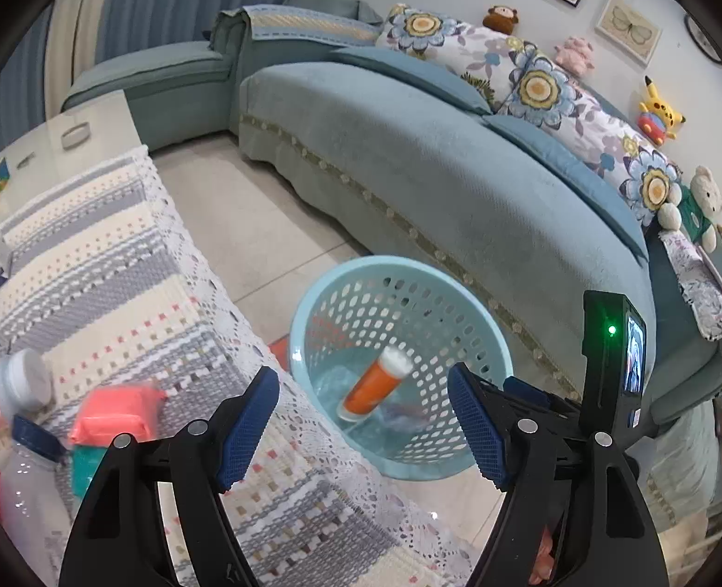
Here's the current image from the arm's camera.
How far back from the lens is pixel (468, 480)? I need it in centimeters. 50.4
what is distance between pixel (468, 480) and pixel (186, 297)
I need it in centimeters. 64.0
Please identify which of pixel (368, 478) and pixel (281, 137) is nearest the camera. pixel (368, 478)
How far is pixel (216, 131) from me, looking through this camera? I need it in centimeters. 109.5
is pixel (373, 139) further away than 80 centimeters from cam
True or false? False.
